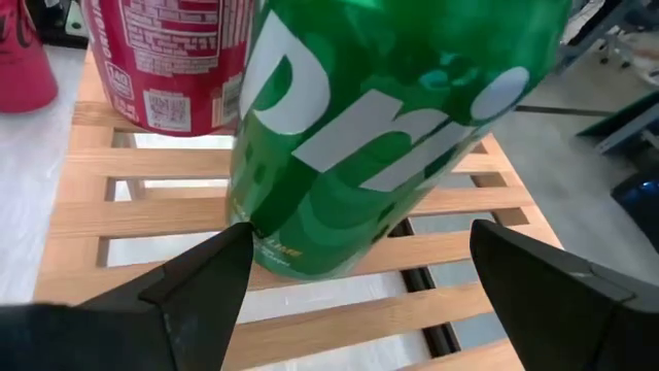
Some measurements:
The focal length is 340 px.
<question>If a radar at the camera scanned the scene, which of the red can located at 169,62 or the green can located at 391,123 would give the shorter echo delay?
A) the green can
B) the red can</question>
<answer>A) the green can</answer>
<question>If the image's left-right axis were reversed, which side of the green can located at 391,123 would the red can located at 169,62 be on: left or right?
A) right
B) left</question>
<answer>A) right</answer>
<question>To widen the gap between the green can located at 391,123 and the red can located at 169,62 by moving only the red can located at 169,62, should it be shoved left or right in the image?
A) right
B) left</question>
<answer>B) left</answer>
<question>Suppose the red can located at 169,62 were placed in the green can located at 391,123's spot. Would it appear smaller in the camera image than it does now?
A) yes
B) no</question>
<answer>B) no</answer>
